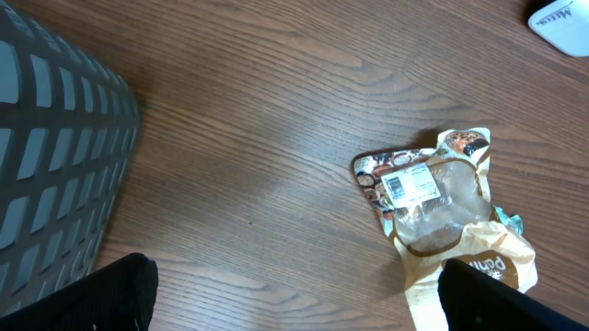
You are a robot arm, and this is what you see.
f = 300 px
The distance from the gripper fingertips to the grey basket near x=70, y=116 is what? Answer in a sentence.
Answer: The distance from the fingertips to the grey basket near x=70, y=116 is 15.3 centimeters.
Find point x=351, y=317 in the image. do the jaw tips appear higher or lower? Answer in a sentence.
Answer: In the image, the jaw tips appear higher than point x=351, y=317.
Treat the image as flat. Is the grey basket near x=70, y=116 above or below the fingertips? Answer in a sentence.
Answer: The grey basket near x=70, y=116 appears above the fingertips in the image.
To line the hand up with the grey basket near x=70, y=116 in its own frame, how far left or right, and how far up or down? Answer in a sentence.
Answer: To center the grey basket near x=70, y=116 on the tool axis, the gripper moves 12.4 centimeters left and 2.6 centimeters up.
